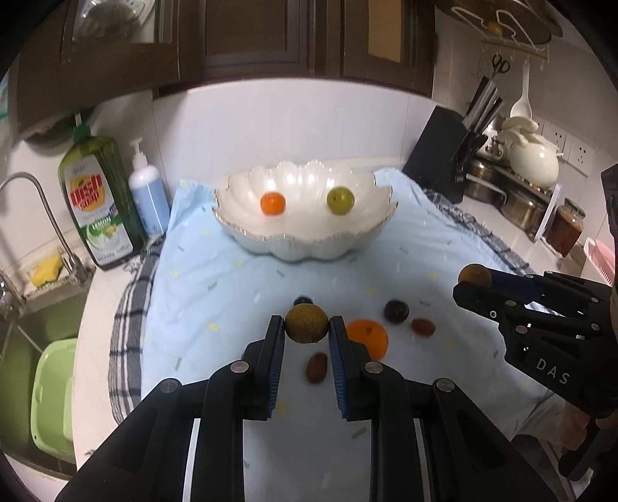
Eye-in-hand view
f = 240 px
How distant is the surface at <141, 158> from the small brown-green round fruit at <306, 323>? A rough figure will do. 38 centimetres
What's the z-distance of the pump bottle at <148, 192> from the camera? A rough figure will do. 31 centimetres
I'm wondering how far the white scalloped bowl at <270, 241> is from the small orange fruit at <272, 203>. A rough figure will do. 15 centimetres
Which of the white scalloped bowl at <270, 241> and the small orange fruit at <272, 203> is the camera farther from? the small orange fruit
